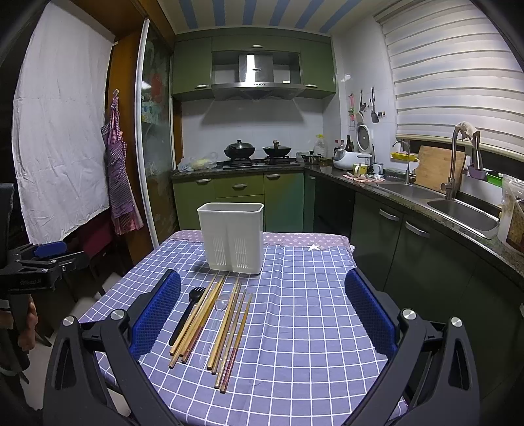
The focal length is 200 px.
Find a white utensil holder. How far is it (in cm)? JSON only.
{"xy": [232, 228], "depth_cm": 42.9}
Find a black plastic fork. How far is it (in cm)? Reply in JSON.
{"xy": [197, 292], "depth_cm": 39.8}
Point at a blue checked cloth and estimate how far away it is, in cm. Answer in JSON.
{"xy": [306, 364], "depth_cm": 23.4}
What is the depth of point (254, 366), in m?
0.238
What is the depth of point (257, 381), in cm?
21.1
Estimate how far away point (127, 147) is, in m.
1.132
